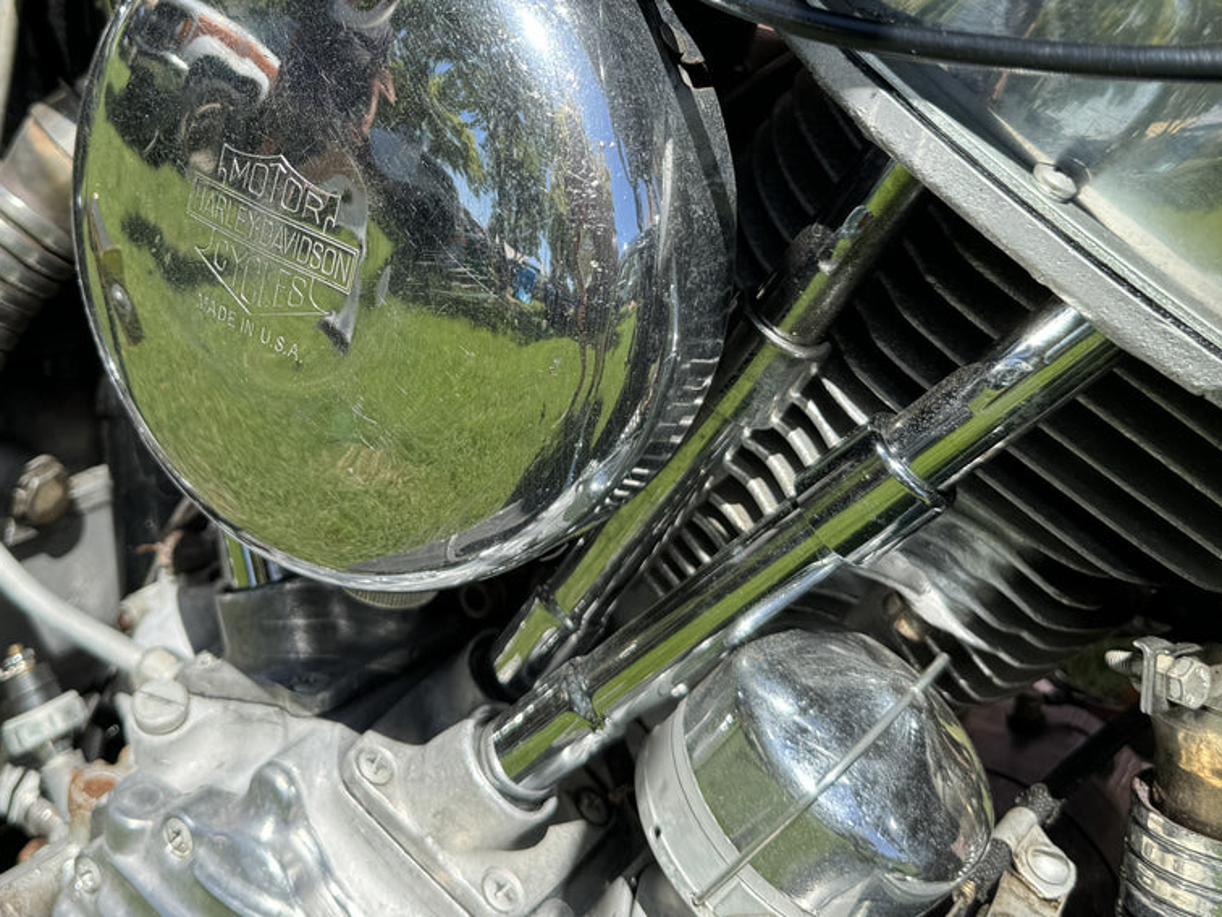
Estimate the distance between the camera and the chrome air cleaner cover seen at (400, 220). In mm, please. 554
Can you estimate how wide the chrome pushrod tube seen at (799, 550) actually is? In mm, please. 18
